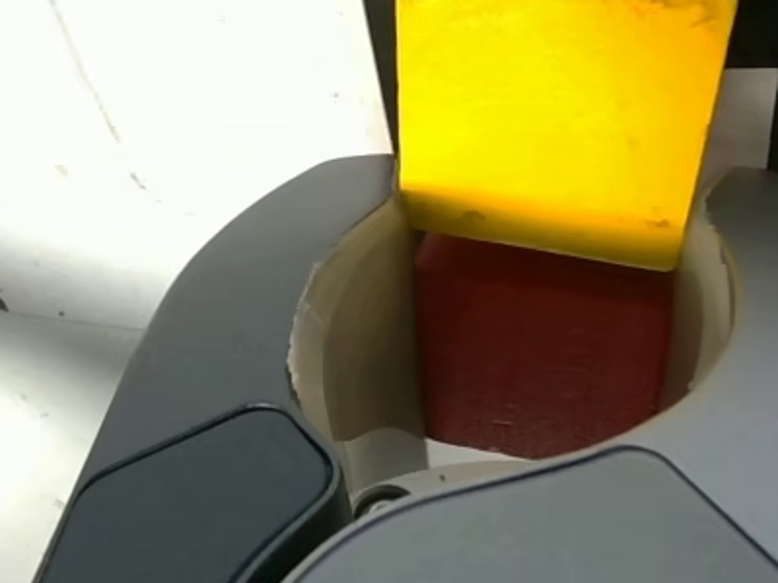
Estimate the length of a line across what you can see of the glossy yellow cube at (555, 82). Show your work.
Real size: about 4.0 cm
Opposite edges: (400, 72), (714, 94)
Size in pixels = sqrt((714 - 400)^2 + (94 - 72)^2) = 315 px
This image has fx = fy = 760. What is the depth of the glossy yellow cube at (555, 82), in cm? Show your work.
Depth = focal length * real size / size in pixels = 760 * 4.0 / 315 = 9.7 cm
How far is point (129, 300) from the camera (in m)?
0.245
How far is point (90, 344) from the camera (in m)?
0.268
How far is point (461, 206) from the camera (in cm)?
10.8
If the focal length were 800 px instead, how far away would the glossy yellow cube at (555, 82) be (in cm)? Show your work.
Depth = focal length * real size / size in pixels = 800 * 4.0 / 315 = 10.2 cm
